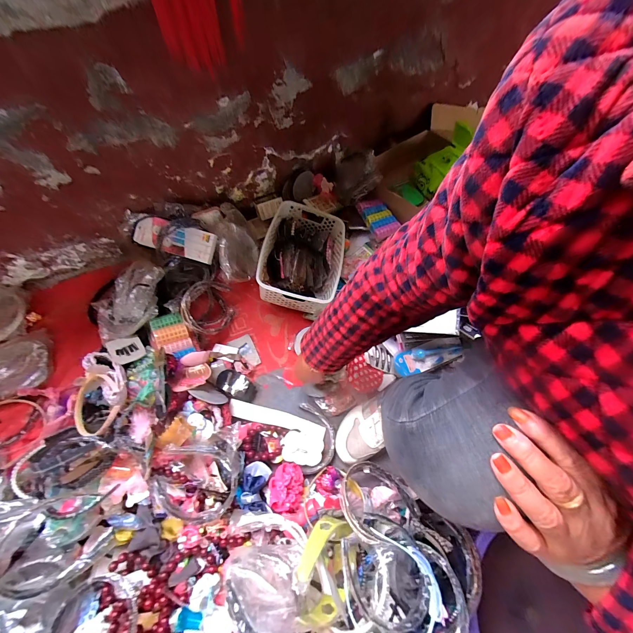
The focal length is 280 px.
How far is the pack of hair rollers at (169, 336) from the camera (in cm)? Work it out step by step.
Edge pixels: (161, 316), (179, 359)
Real span ≈ 10.8 cm
Apparent span = √((179 - 161)² + (359 - 316)²) = 47 px
Depth = focal length · real span / apparent span = 280 · 10.8 / 47 = 64.3 cm
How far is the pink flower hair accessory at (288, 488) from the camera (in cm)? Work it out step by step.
Edge pixels: (285, 462), (285, 514)
Real span ≈ 10.2 cm
Apparent span = 514 - 462 = 52 px
Depth = focal length · real span / apparent span = 280 · 10.2 / 52 = 54.9 cm
